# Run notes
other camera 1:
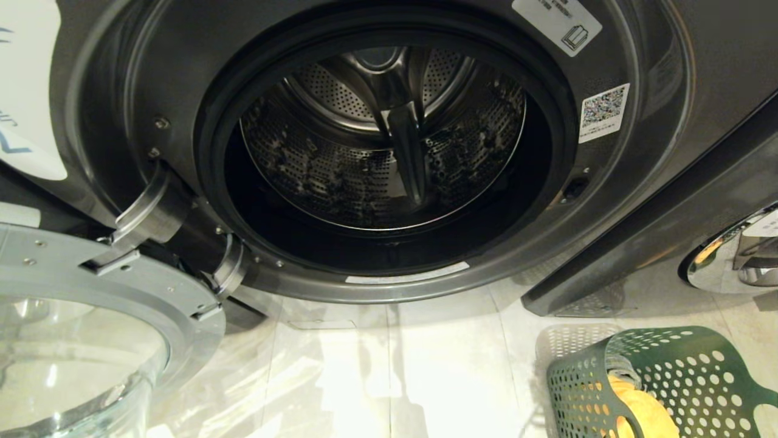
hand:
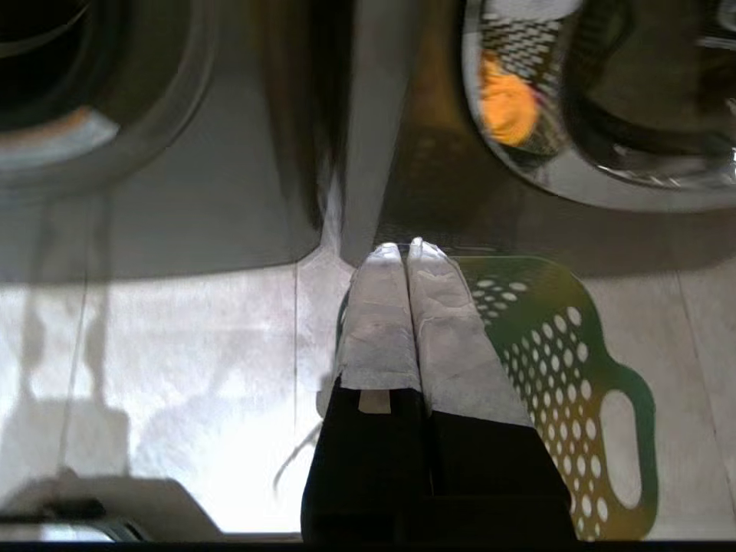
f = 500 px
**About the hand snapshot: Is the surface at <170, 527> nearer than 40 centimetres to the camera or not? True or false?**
False.

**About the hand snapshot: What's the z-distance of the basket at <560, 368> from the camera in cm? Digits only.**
56.5

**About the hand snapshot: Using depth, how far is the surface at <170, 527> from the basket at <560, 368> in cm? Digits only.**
56.3

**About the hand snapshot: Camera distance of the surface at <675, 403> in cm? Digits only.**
79.9

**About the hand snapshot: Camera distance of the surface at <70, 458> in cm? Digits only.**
70.8

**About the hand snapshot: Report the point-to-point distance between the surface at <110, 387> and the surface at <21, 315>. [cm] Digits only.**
19.2

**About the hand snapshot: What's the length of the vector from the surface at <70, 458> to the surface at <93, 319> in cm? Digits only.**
20.9

